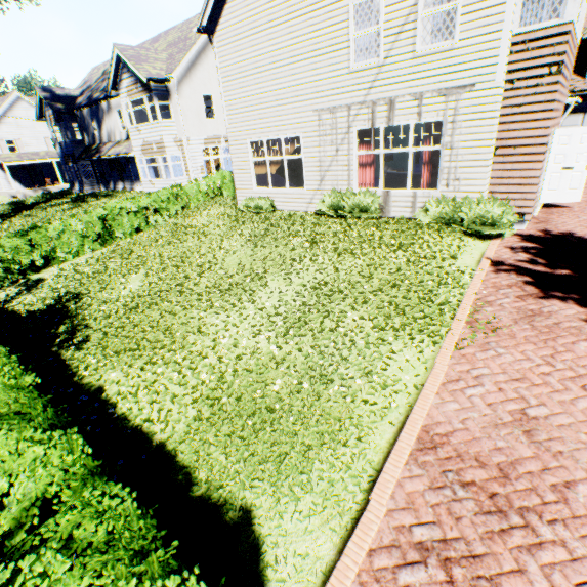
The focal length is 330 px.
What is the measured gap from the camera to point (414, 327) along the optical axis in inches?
247

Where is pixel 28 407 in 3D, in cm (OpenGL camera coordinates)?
(-311, -133, -379)

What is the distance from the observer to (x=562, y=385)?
4723 millimetres

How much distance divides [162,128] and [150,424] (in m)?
21.0

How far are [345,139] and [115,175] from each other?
25.8 m

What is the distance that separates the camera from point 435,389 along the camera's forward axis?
4.95 metres

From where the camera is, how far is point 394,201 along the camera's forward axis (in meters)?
10.9

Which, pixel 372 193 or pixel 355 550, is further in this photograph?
pixel 372 193

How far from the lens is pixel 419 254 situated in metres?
8.44

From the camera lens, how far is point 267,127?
12863 millimetres

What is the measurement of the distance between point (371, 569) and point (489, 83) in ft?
33.7

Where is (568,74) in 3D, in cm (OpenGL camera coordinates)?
(790, 631, -955)

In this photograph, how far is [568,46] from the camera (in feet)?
25.8

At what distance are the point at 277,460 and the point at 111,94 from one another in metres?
26.5

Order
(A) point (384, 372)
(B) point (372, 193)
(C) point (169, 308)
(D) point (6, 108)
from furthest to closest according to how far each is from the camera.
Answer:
(D) point (6, 108) > (B) point (372, 193) > (C) point (169, 308) > (A) point (384, 372)

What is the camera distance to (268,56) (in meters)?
11.7

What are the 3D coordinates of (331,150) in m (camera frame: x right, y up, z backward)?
(1.32, 5.04, -11.57)

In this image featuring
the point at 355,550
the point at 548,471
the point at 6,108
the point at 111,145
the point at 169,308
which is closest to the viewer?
the point at 355,550

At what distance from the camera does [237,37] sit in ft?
40.0

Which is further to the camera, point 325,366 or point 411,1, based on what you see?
point 411,1

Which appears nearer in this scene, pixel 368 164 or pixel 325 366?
pixel 325 366

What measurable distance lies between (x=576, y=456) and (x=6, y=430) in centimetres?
631

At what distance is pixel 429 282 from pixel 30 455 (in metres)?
7.38
